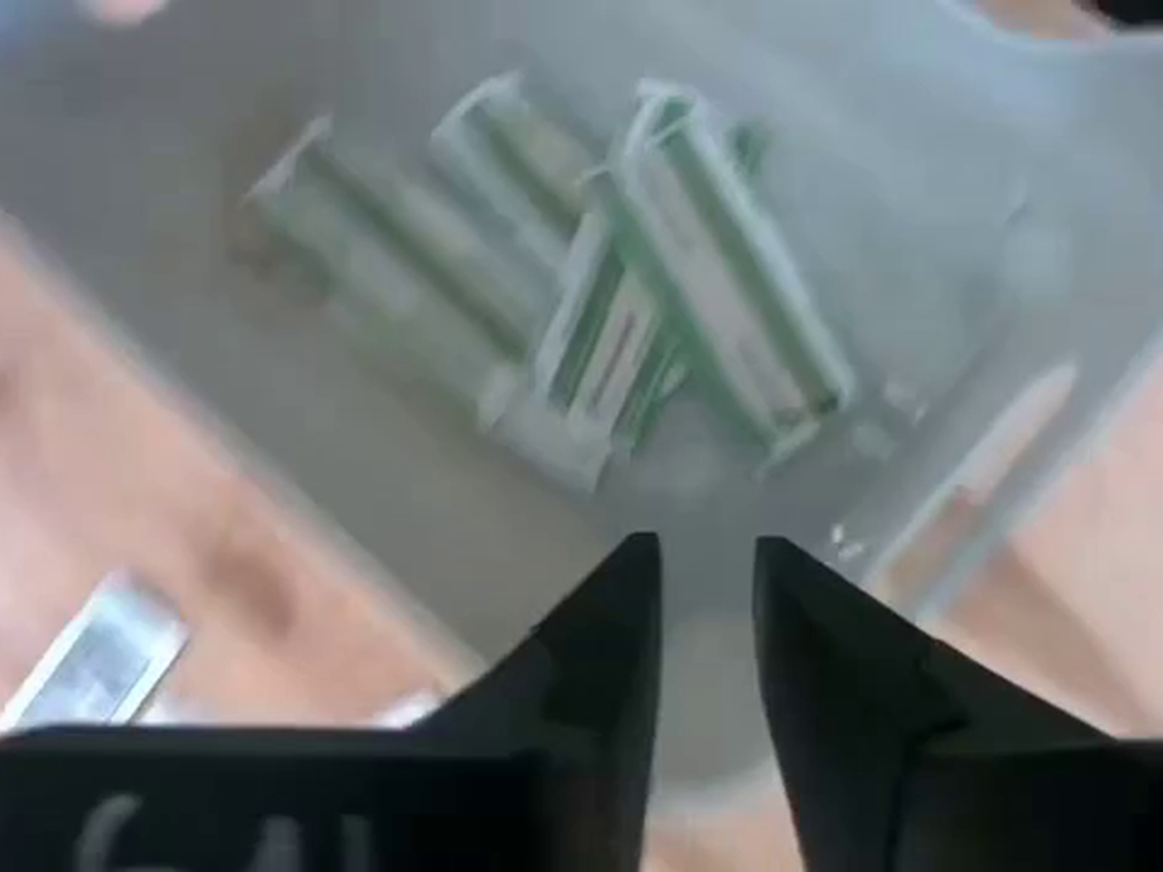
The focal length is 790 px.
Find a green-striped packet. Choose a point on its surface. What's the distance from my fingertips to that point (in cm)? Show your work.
Where the fingertips would meet: pixel (722, 580), depth ~ 11.0 cm
Green-striped packet: pixel (701, 238), depth ~ 19.1 cm
Ahead = object depth - fingertip depth = 19.1 - 11.0 = 8.1 cm
Right of the fingertips ~ 0.2 cm
Down from the fingertips ~ -6.9 cm
Total distance = sqrt(ahead**2 + right**2 + down**2) = sqrt(8.1**2 + 0.2**2 + (-6.9)**2) = 10.6 cm
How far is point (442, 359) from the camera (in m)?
0.204
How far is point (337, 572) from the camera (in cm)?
21.6
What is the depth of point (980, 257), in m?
0.182
